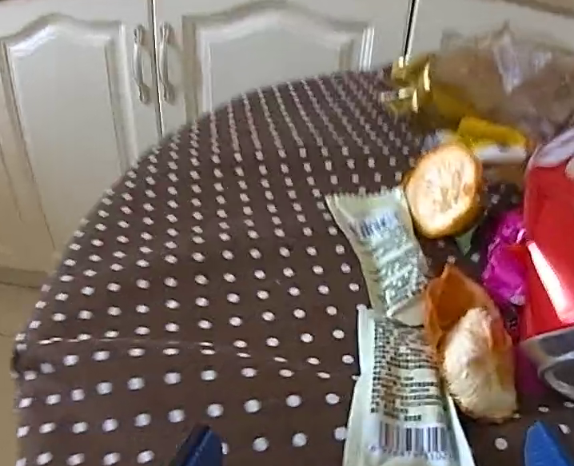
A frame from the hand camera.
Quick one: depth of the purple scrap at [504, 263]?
16.5 cm.

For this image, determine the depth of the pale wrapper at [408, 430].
13.4 cm.

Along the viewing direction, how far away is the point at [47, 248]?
111.3 cm.

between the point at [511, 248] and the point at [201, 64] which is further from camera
The point at [201, 64].

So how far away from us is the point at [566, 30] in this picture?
62.4 cm.

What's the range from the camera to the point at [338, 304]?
18.6 cm.

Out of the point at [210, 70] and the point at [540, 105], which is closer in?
The point at [540, 105].

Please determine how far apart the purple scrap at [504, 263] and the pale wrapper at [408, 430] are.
7.2 cm.

